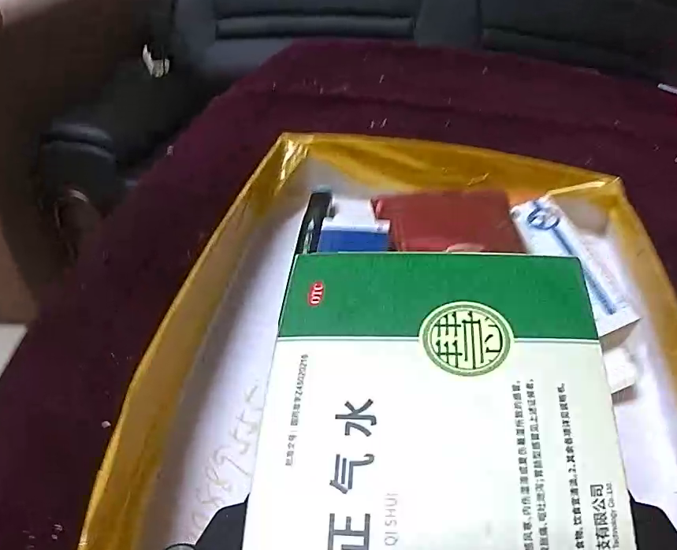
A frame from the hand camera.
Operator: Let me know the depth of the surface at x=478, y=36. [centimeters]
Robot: 130.5 cm
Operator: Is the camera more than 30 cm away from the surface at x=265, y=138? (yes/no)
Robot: yes
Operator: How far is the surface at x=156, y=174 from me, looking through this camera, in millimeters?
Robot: 366 mm
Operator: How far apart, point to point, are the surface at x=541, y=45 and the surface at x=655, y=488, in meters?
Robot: 1.473 m
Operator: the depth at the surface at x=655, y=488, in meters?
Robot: 0.158 m
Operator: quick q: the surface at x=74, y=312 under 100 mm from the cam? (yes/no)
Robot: no
